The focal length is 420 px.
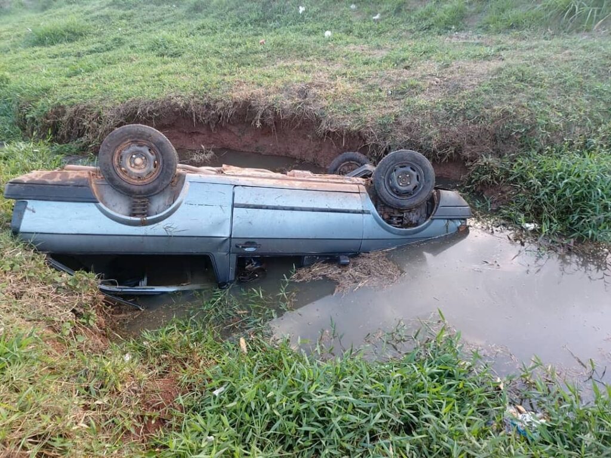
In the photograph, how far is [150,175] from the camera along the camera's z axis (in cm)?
336

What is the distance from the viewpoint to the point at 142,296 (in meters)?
3.67

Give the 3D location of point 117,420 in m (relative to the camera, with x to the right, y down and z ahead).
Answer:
(-1.01, 1.03, 2.24)

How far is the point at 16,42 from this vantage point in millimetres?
10562

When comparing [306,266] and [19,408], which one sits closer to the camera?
[19,408]

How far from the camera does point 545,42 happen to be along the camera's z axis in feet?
22.6

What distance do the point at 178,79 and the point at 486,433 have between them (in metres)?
6.46

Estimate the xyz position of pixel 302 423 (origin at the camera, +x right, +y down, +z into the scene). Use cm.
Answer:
(-1, 107, 229)

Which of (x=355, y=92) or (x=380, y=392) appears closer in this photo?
(x=380, y=392)

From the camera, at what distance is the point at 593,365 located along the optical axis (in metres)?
2.77

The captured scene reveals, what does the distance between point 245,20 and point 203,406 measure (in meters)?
9.38

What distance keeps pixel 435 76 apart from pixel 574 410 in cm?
493

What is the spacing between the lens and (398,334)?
124 inches

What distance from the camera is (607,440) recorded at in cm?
218

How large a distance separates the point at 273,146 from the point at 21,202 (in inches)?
139

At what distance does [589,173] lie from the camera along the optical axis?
13.7 feet

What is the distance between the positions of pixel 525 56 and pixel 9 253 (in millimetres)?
6952

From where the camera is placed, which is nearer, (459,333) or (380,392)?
(380,392)

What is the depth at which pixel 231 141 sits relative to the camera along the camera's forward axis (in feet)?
20.8

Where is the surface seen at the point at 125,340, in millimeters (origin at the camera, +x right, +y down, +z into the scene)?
(-1348, 838, 3119)

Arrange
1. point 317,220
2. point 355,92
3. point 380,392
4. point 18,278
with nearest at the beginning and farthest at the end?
point 380,392, point 18,278, point 317,220, point 355,92

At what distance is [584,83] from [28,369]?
655cm

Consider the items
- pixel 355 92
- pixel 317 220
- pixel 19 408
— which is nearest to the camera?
pixel 19 408
